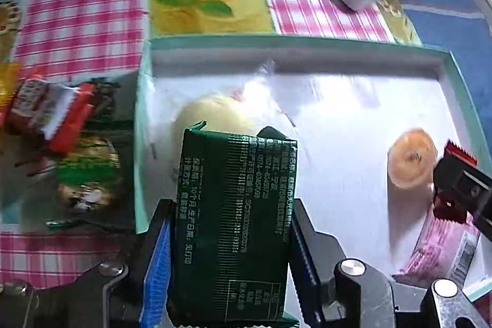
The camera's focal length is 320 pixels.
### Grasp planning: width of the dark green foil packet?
1.5 inches

